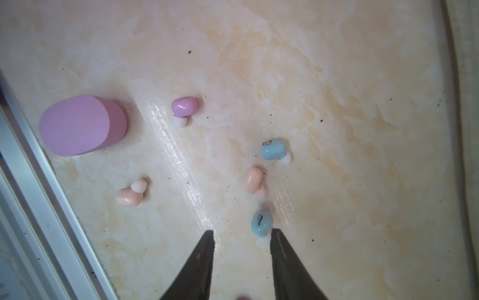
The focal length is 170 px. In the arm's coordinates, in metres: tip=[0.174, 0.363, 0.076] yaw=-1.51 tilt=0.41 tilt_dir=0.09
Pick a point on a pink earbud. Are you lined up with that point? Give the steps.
Pink earbud: at (252, 179)
Spot straight below the gripper: (242, 198)
Error right in the image ≈ 0.009 m
Error up in the image ≈ 0.019 m
Image right, in the arm's axes = (cos(yaw), sin(yaw)) = (cos(-1.51), sin(-1.51)) = (0.061, -0.998)
Image up, in the arm's axes = (-sin(yaw), cos(yaw)) = (0.998, 0.061)
Move = error right × image right + error up × image up = 0.009 × (0.061, -0.998) + 0.019 × (0.998, 0.061) = (0.020, -0.008) m
New position = tip + move = (0.174, 0.363) + (0.020, -0.008) = (0.194, 0.355) m
Distance to move = √(0.020² + (-0.008)²) = 0.022 m
Lined up (within 0.02 m)? 0.022 ≥ 0.02, so no
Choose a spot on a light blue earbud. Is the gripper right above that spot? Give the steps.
Light blue earbud: at (261, 223)
Spot straight below the gripper: (242, 198)
Error right in the image ≈ 0.017 m
Error up in the image ≈ -0.015 m
Image right, in the arm's axes = (cos(yaw), sin(yaw)) = (cos(-1.51), sin(-1.51)) = (0.061, -0.998)
Image up, in the arm's axes = (-sin(yaw), cos(yaw)) = (0.998, 0.061)
Move = error right × image right + error up × image up = 0.017 × (0.061, -0.998) + (-0.015) × (0.998, 0.061) = (-0.014, -0.018) m
New position = tip + move = (0.174, 0.363) + (-0.014, -0.018) = (0.160, 0.345) m
Distance to move = √((-0.014)² + (-0.018)²) = 0.023 m
Lined up (within 0.02 m)? 0.023 ≥ 0.02, so no
